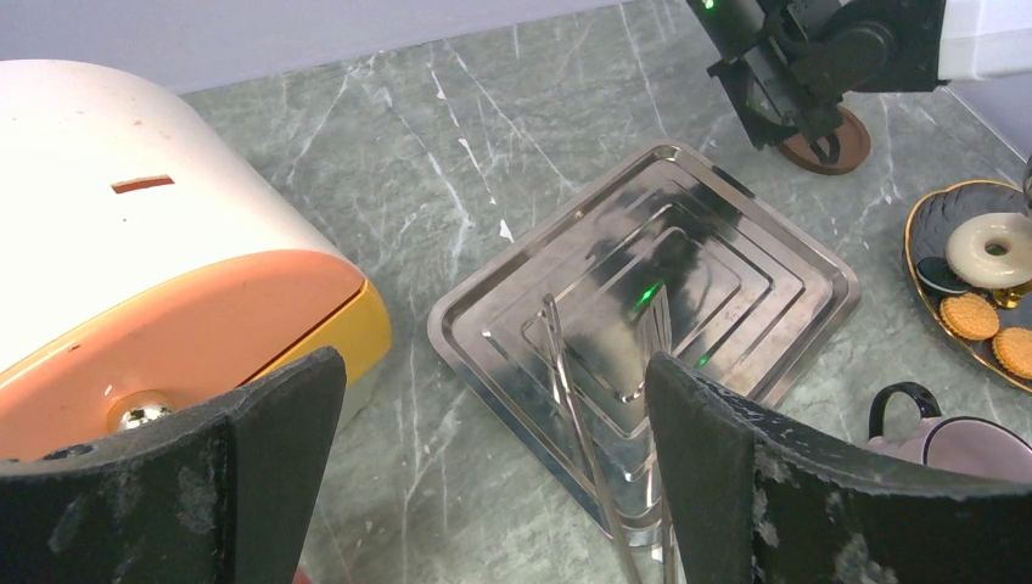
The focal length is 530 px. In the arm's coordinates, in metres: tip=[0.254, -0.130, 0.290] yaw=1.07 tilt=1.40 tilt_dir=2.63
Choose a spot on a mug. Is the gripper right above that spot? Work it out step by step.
Mug: at (962, 444)
Where the gripper would land: (478, 502)
Offset right in the image: about 0.338 m
Offset up in the image: about 0.033 m
Image right, in the arm's axes = (cos(yaw), sin(yaw)) = (cos(1.07), sin(1.07)) = (0.480, 0.877)
Image up, in the arm's axes = (-sin(yaw), cos(yaw)) = (-0.877, 0.480)
Move = offset right * image right + offset up * image up = 0.338 * (0.480, 0.877) + 0.033 * (-0.877, 0.480) = (0.133, 0.312) m
New position = tip + move = (0.254, -0.130) + (0.133, 0.312) = (0.387, 0.182) m
Distance to move = sqrt(0.133^2 + 0.312^2) = 0.339 m
Lined up (within 0.02 m)? 0.339 >= 0.02, so no
